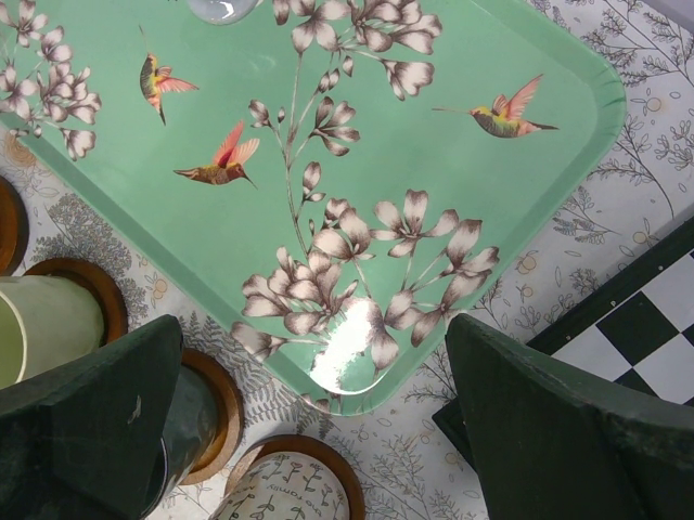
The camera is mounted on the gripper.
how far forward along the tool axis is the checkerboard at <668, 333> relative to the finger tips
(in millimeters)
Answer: approximately 74 mm
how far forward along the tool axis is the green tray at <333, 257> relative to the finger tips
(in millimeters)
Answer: approximately 148 mm
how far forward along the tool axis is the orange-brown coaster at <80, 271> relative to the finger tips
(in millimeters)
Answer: approximately 163 mm
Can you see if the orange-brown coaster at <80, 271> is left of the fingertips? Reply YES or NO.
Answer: YES
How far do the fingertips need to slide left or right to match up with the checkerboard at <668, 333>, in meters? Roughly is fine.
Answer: 0.22 m to the right
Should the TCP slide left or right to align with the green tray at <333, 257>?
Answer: right
